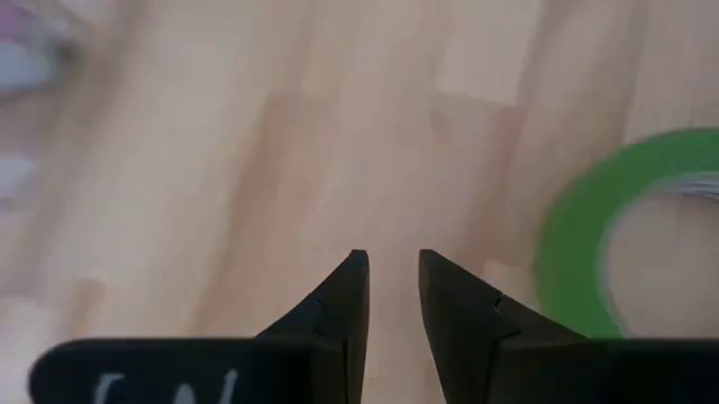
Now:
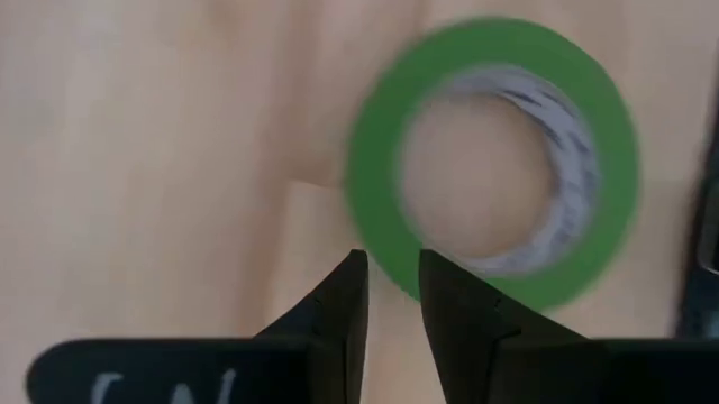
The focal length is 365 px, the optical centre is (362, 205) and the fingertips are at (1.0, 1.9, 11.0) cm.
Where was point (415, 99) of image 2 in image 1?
[621, 197]
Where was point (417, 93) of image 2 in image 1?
[623, 193]
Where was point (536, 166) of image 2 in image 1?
out of view
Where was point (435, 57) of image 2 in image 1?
[641, 164]
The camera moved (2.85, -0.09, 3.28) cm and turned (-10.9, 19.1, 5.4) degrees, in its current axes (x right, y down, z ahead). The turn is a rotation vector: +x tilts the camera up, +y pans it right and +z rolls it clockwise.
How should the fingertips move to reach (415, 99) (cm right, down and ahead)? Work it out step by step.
In image 1: (621, 197)
Lens distortion: small
With the camera's turn undone = (621, 197) rotated by (10.9, -19.1, -5.4) degrees = (468, 116)
Parallax in x = 468 - 415 = 53 px
Pixels from centre = 468 - 362 = 106 px
Depth = (focal length * move right - pixels from centre * move ahead) / parallax = (365 * 2.85 - 106 * 3.28) / 53 = (1040.25 - 347.68) / 53 = 692.57 / 53 = 13.1 cm
Right of the camera = (x - centre x) * depth / focal length = (415 - 362) * 13.1 / 365 = 1.9 cm
Down from the camera = (y - centre y) * depth / focal length = (99 - 205) * 13.1 / 365 = -3.8 cm
From the fingertips = (right, down, depth) - fingertips = (1.9, -3.8, 13.1) - (1.0, 1.9, 11.0) = (0.9, -5.7, 2.1) cm
Between the fingers? no
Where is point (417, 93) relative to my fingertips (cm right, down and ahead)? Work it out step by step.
In image 1: (623, 193)
Lens distortion: small
With the camera's turn undone = (623, 193) rotated by (10.9, -19.1, -5.4) degrees = (469, 113)
Parallax in x = 469 - 417 = 52 px
Pixels from centre = 469 - 362 = 107 px
Depth = (focal length * move right - pixels from centre * move ahead) / parallax = (365 * 2.85 - 107 * 3.28) / 52 = (1040.25 - 350.96) / 52 = 689.29 / 52 = 13.3 cm
Right of the camera = (x - centre x) * depth / focal length = (417 - 362) * 13.3 / 365 = 2.0 cm
Down from the camera = (y - centre y) * depth / focal length = (93 - 205) * 13.3 / 365 = -4.1 cm
From the fingertips = (right, down, depth) - fingertips = (2.0, -4.1, 13.3) - (1.0, 1.9, 11.0) = (1.0, -6.0, 2.3) cm
Between the fingers? no
